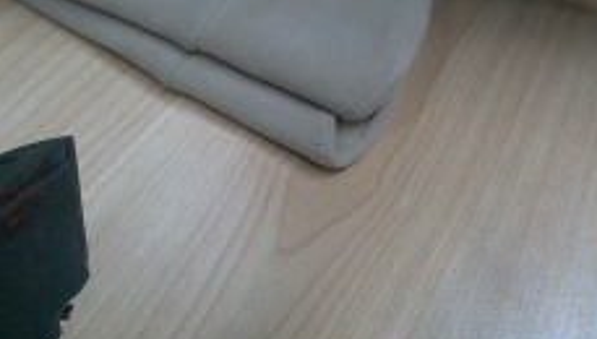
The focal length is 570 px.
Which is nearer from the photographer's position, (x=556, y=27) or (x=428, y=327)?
(x=428, y=327)

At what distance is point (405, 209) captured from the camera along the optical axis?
152 millimetres

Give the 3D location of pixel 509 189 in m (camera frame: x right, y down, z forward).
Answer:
(0.059, 0.005, 0.158)

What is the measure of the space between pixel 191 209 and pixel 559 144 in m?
0.110

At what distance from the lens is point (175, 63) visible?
0.172m

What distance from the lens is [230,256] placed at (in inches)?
5.55

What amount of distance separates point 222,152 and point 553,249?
0.302 feet

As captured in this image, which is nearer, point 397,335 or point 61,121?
point 397,335

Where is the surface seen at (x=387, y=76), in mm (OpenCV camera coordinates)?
(25, -26, 159)

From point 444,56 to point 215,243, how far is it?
0.103 metres

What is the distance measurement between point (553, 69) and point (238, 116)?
0.109 meters

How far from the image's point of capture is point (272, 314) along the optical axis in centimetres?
13.2

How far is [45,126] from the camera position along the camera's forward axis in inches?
6.41

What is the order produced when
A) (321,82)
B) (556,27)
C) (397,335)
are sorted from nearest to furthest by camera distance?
(397,335)
(321,82)
(556,27)

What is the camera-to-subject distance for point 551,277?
0.142 m

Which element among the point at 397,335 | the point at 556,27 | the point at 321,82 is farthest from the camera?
the point at 556,27

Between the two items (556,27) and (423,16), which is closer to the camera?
(423,16)

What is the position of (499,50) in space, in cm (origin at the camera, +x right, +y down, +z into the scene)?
(7.0, -4.1, 19.5)

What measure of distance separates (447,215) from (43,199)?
0.107 m

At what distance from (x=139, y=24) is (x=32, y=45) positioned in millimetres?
38

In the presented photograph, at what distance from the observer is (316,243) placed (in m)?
0.144

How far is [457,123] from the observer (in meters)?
0.173

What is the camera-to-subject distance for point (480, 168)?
162mm
